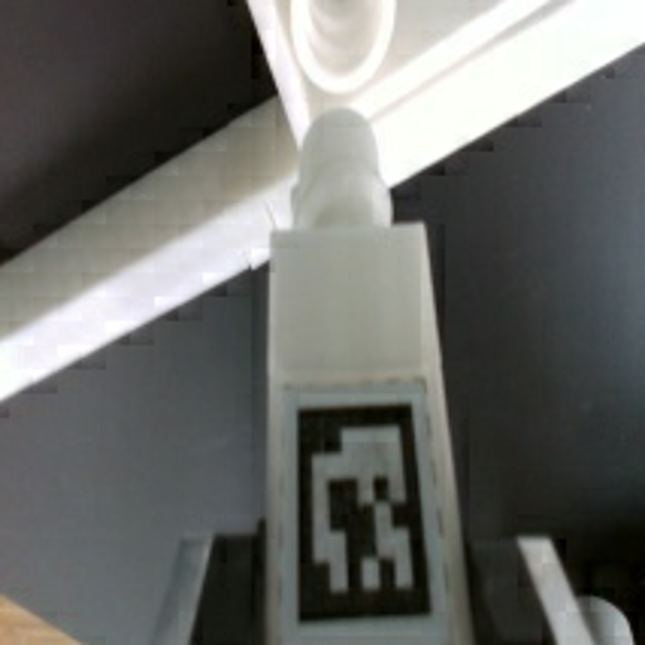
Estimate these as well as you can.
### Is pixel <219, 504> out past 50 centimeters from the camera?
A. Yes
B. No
B

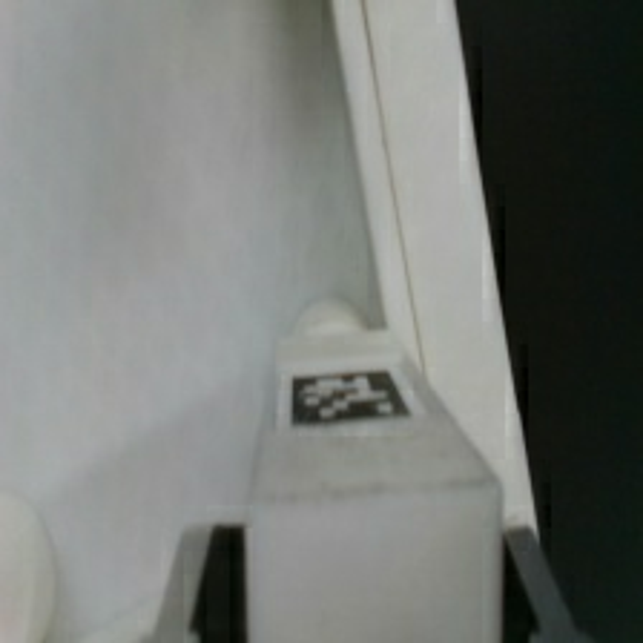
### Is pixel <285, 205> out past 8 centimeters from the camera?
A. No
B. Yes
B

